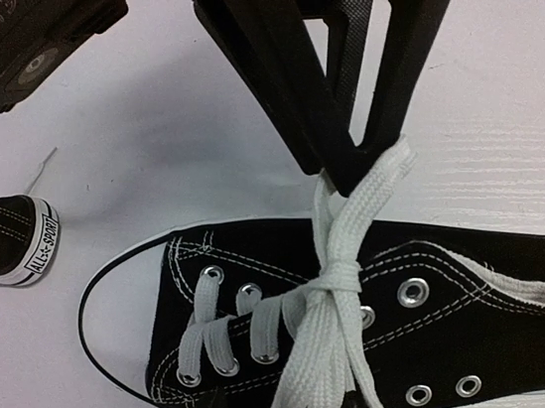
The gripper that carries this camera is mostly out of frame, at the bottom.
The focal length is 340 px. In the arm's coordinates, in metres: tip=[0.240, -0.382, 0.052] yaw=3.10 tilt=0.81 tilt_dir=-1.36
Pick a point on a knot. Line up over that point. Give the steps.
Knot: pixel (340, 276)
Spot straight below the gripper: (285, 403)
Offset right in the image: about 0.020 m
Offset up in the image: about 0.036 m
Image right, in the arm's axes = (cos(yaw), sin(yaw)) = (cos(3.10), sin(3.10)) = (-0.999, 0.042)
Image up, in the arm's axes = (-sin(yaw), cos(yaw)) = (-0.042, -0.999)
Move = offset right * image right + offset up * image up = 0.020 * (-0.999, 0.042) + 0.036 * (-0.042, -0.999) = (-0.021, -0.035) m
New position = tip + move = (0.240, -0.382) + (-0.021, -0.035) = (0.219, -0.417) m
Length of the move = sqrt((-0.021)^2 + (-0.035)^2) = 0.041 m
Lined up already (within 0.02 m)? 0.041 >= 0.02, so no
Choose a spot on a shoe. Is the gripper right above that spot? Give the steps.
Shoe: pixel (472, 328)
Spot straight below the gripper: (285, 403)
Offset right in the image: about 0.059 m
Offset up in the image: about 0.020 m
Image right, in the arm's axes = (cos(yaw), sin(yaw)) = (cos(3.10), sin(3.10)) = (-0.999, 0.042)
Image up, in the arm's axes = (-sin(yaw), cos(yaw)) = (-0.042, -0.999)
Move = offset right * image right + offset up * image up = 0.059 * (-0.999, 0.042) + 0.020 * (-0.042, -0.999) = (-0.060, -0.018) m
New position = tip + move = (0.240, -0.382) + (-0.060, -0.018) = (0.180, -0.400) m
Length of the move = sqrt((-0.060)^2 + (-0.018)^2) = 0.063 m
Lined up (within 0.02 m)? 0.063 >= 0.02, so no
